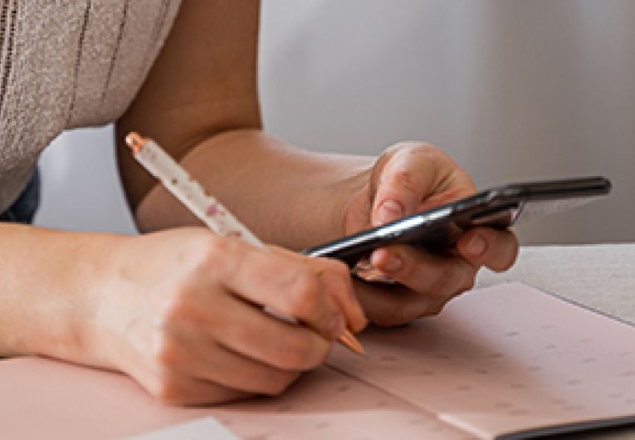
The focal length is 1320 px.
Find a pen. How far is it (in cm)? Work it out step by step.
Location: (202, 203)
Edge pixels: (129, 134), (359, 353)
Apparent size = sqrt((359 - 129)^2 + (353 - 134)^2) = 318 px
Physical size ≈ 13.4 cm
Depth = focal length * physical size / apparent size = 1320 * 13.4 / 318 = 55.6 cm
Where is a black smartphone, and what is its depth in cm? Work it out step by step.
Location: (470, 217)
Edge pixels: (303, 251), (609, 182)
Apparent size = sqrt((609 - 303)^2 + (251 - 182)^2) = 314 px
Physical size ≈ 14.0 cm
Depth = focal length * physical size / apparent size = 1320 * 14.0 / 314 = 58.9 cm
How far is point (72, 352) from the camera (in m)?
0.596
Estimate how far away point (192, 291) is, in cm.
53.6
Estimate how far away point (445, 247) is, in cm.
66.0
